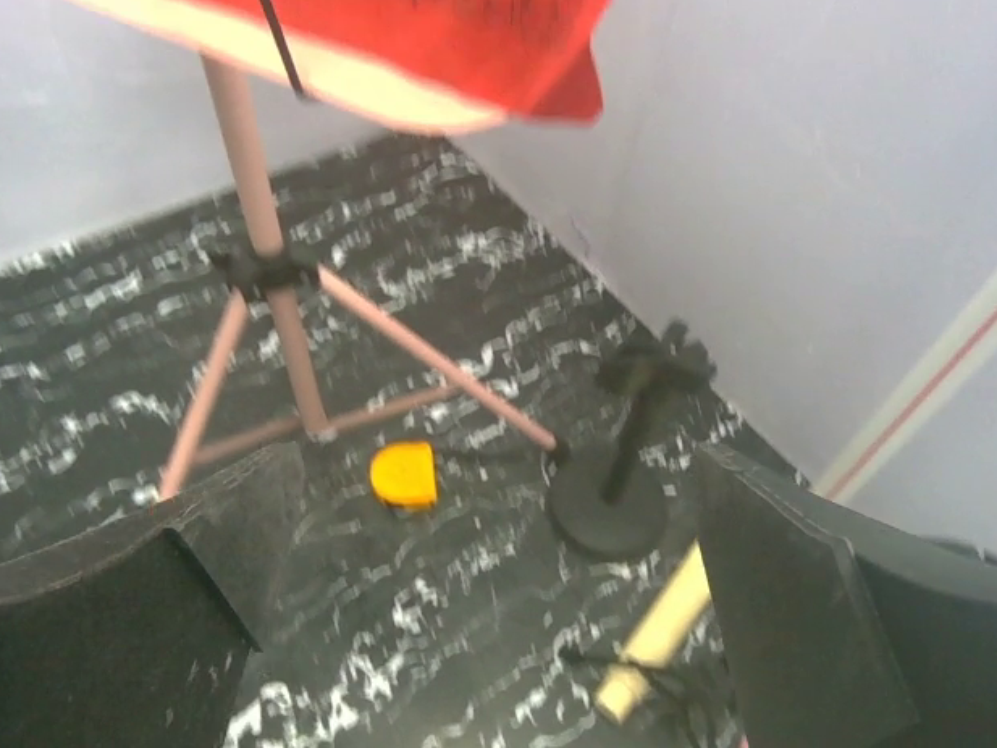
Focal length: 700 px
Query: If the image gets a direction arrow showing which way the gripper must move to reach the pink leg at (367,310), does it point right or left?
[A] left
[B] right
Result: A
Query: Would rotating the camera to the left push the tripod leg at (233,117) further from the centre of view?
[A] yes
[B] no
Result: B
